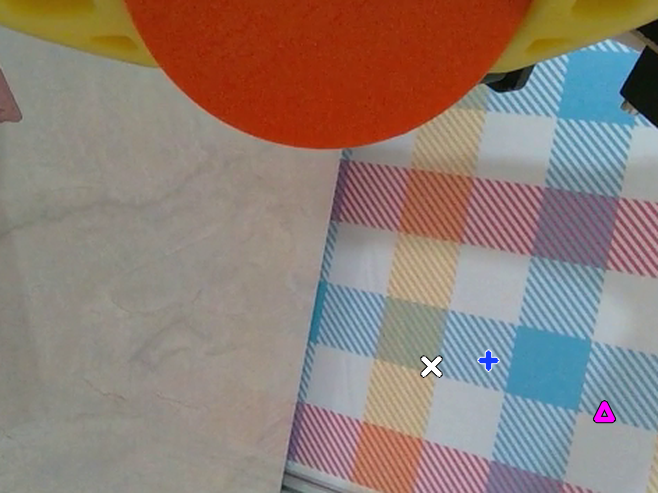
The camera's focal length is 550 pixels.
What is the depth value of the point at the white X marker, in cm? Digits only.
71.5
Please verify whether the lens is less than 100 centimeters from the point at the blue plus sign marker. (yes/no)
yes
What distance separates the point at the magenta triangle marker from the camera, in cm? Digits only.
63.3
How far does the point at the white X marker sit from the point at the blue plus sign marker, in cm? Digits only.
7.5
